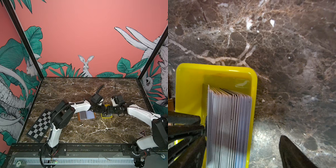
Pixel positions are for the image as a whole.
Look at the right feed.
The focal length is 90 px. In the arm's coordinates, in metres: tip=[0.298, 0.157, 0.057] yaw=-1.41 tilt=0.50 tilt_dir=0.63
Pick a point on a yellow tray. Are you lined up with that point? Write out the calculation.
Yellow tray: at (189, 87)
Going straight down, the gripper lands at: (240, 140)
Gap right in the picture ≈ -0.072 m
Gap up in the picture ≈ 0.049 m
Picture right, in the arm's axes = (cos(yaw), sin(yaw)) = (cos(-1.41), sin(-1.41)) = (0.160, -0.987)
Picture up, in the arm's axes = (-sin(yaw), cos(yaw)) = (0.987, 0.160)
Move = gap right · picture right + gap up · picture up = -0.072 · (0.160, -0.987) + 0.049 · (0.987, 0.160) = (0.037, 0.079) m
New position = tip + move = (0.298, 0.157) + (0.037, 0.079) = (0.335, 0.236) m
Length of the move = √(0.037² + 0.079²) = 0.087 m
Lined up (within 0.02 m)? 0.087 ≥ 0.02, so no
